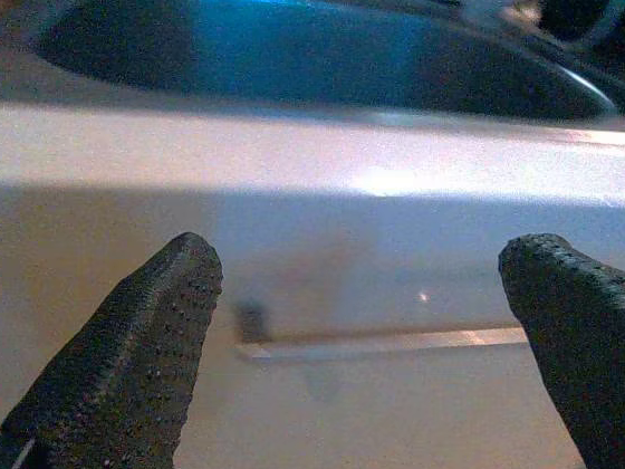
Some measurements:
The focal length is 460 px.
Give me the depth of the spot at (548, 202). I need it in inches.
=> Roughly 8 in from the viewpoint.
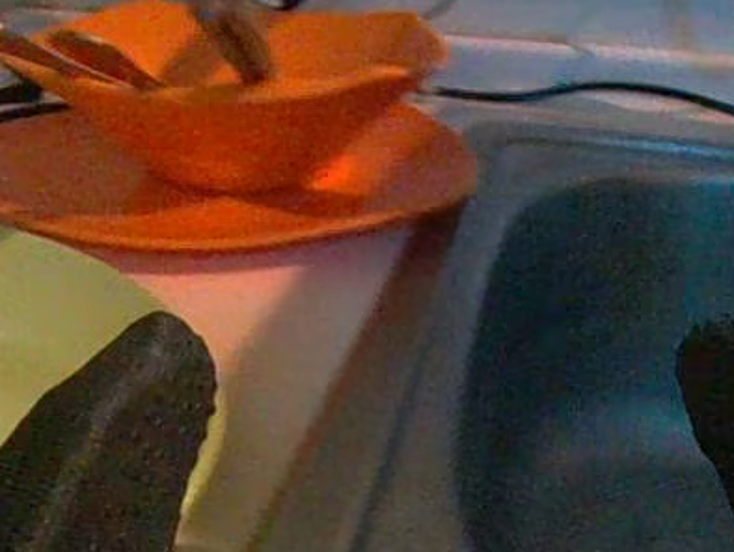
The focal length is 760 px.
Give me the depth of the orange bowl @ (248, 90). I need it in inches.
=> Roughly 10 in from the viewpoint.
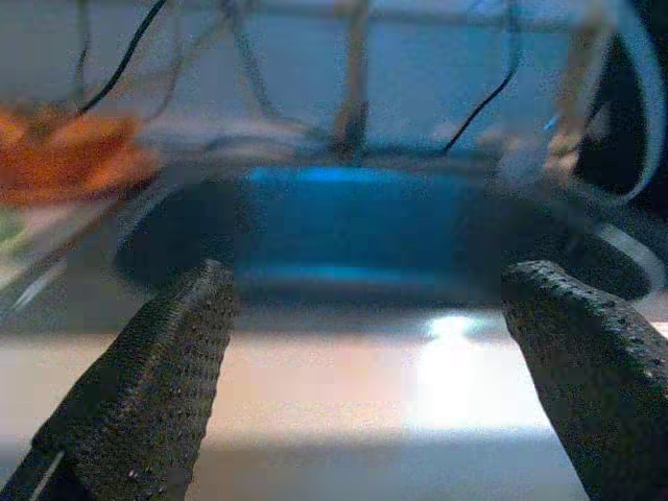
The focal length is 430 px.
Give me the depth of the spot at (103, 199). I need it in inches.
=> Roughly 17 in from the viewpoint.
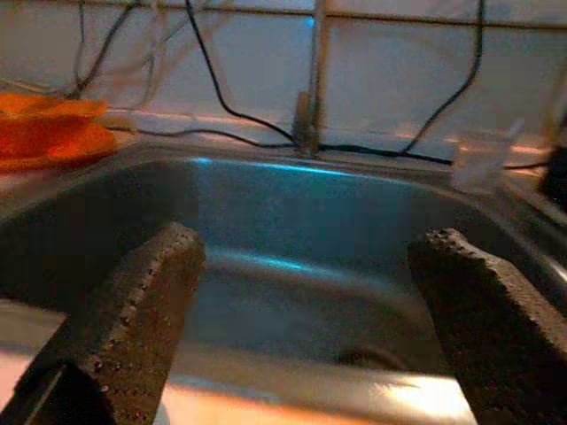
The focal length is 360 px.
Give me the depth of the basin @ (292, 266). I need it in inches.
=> Roughly 21 in from the viewpoint.
